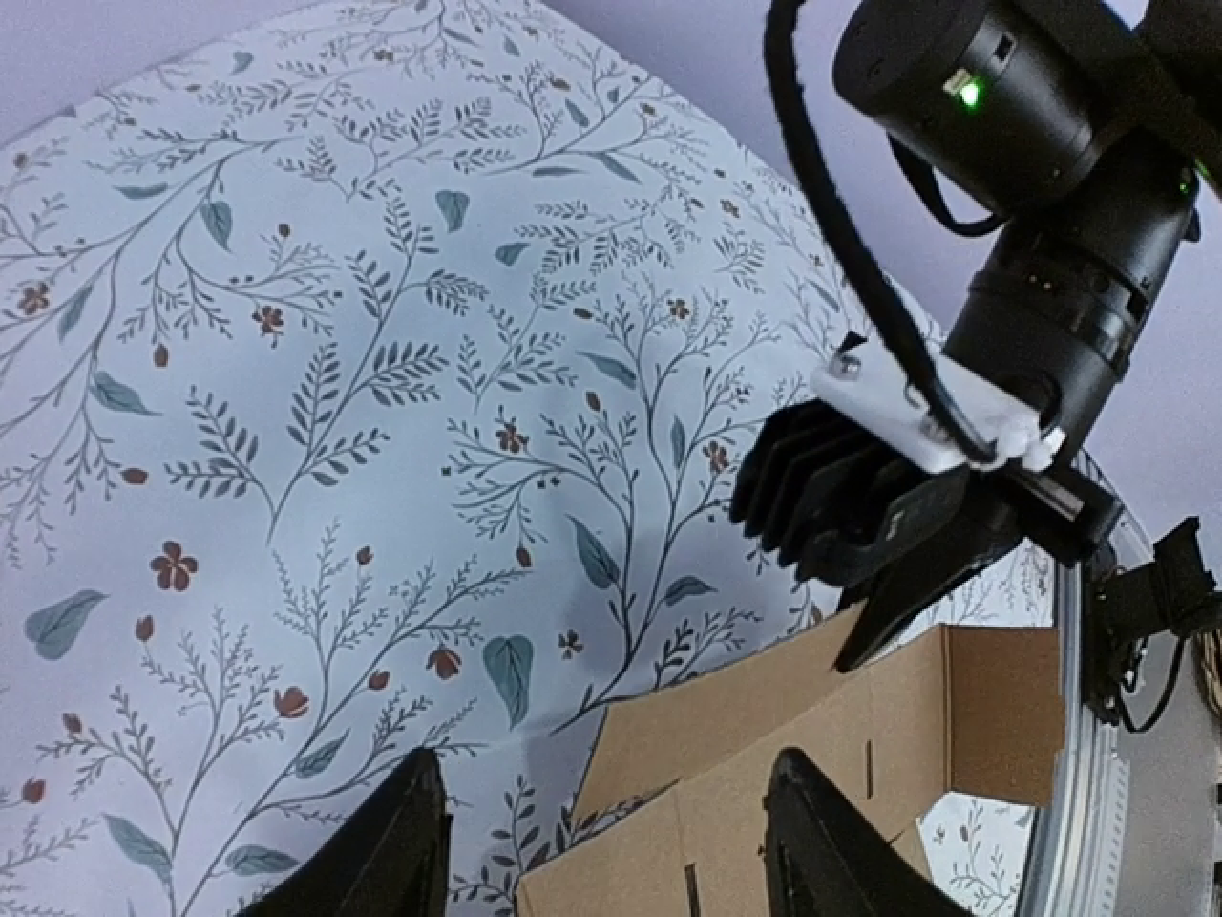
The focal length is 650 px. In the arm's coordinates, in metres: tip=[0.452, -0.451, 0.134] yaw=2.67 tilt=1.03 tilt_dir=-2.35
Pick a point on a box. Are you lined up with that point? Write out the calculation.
Box: at (961, 711)
Going straight down, the gripper lands at: (430, 778)
Offset right in the picture ≈ 0.244 m
Offset up in the picture ≈ 0.023 m
Picture right, in the arm's axes = (cos(yaw), sin(yaw)) = (cos(2.67), sin(2.67)) = (-0.891, 0.454)
Picture up, in the arm's axes = (-sin(yaw), cos(yaw)) = (-0.454, -0.891)
Move = offset right · picture right + offset up · picture up = 0.244 · (-0.891, 0.454) + 0.023 · (-0.454, -0.891) = (-0.228, 0.090) m
New position = tip + move = (0.452, -0.451) + (-0.228, 0.090) = (0.224, -0.361) m
Length of the move = √((-0.228)² + 0.090²) = 0.245 m
Lined up (within 0.02 m)? 0.245 ≥ 0.02, so no
